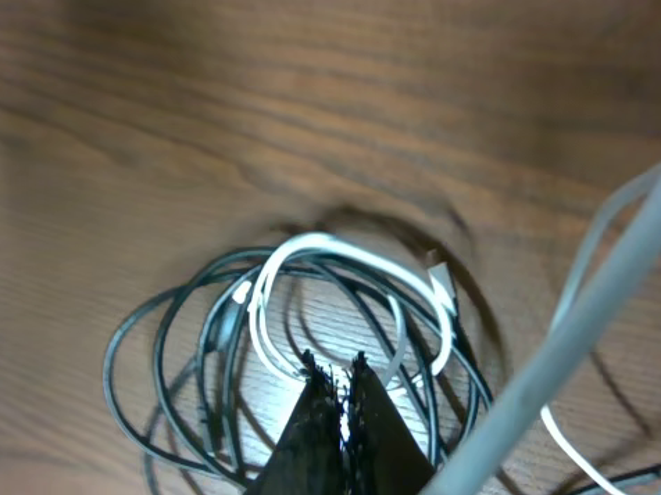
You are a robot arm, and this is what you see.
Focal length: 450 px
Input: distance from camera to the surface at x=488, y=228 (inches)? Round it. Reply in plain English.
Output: 8 inches.
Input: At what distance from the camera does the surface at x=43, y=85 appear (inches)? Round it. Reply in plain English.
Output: Roughly 10 inches.
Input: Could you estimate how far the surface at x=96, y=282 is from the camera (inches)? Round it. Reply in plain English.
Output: The camera is 10 inches from the surface at x=96, y=282.
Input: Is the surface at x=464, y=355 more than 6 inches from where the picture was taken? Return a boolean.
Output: true
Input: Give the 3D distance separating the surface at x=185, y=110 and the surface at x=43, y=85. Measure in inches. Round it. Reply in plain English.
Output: My estimate is 4 inches.
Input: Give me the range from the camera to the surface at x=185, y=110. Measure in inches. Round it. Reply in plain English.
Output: Estimated at 9 inches.
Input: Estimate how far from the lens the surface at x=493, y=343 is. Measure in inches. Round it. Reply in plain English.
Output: Somewhere near 8 inches.
